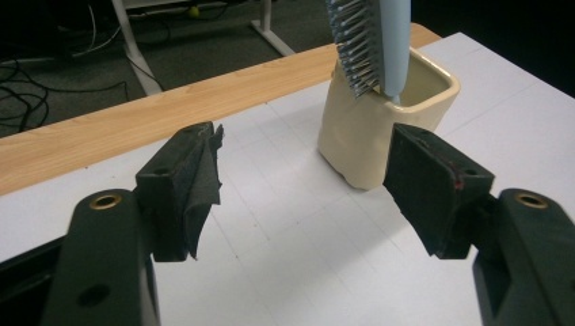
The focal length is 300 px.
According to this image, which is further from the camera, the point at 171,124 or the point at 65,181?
the point at 171,124

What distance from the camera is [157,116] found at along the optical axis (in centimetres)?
35.3

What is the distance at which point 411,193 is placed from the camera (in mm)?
97

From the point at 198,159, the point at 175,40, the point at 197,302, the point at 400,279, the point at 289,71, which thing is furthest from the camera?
the point at 175,40

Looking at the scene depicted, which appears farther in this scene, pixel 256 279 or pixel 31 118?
pixel 31 118

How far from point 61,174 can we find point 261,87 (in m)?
0.25

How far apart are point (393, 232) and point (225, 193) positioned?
0.16m

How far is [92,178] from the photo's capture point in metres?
0.27

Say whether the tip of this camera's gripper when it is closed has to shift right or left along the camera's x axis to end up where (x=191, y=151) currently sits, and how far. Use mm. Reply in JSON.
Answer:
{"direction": "left", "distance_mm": 34}

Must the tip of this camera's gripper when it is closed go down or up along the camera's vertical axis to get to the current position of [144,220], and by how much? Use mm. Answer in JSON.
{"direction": "down", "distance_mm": 19}

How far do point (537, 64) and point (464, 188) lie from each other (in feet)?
2.34

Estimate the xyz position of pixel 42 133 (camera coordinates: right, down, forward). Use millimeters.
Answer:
(-268, -32, 319)

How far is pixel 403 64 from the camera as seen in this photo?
17.4 cm

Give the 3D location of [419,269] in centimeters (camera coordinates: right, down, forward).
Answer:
(11.1, 9.0, 24.7)

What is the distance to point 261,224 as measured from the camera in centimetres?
25.8

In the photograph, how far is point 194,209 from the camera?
90 mm

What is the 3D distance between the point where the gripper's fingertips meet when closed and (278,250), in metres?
0.16

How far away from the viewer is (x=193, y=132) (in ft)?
0.33

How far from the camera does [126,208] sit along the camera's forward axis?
7.0 cm

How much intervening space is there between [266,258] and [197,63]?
4.856 feet

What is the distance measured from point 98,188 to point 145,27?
175.1 cm

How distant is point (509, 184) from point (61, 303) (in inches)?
15.21

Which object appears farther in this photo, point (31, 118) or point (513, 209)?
point (31, 118)

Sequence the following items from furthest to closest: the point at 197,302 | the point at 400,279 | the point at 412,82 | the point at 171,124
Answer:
the point at 171,124
the point at 412,82
the point at 400,279
the point at 197,302

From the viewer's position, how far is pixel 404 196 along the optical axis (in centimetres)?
10.1

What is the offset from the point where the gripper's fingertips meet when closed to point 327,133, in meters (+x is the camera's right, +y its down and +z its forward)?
(0.033, -0.023, 0.171)

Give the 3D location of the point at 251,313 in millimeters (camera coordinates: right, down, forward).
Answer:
(-27, 109, 214)
